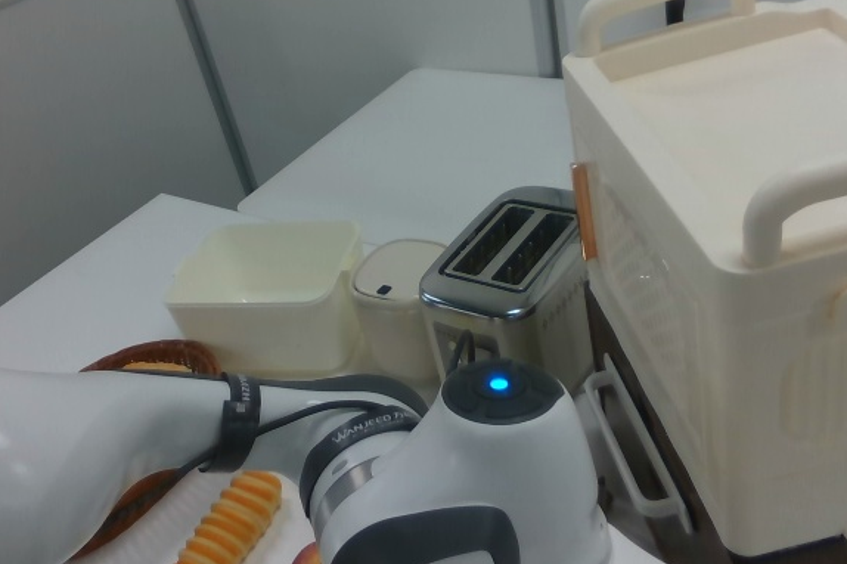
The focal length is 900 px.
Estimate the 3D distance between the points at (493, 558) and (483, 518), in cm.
2.3
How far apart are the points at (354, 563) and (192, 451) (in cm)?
13.3
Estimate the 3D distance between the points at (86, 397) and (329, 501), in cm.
15.8
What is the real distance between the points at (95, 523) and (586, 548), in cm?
28.8
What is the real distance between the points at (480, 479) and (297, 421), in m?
0.14
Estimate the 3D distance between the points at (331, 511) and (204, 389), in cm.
11.2
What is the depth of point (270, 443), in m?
0.59
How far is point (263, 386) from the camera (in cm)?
59.7
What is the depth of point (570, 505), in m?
0.52
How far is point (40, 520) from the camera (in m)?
0.43
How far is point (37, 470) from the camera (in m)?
0.43
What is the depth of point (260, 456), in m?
0.59
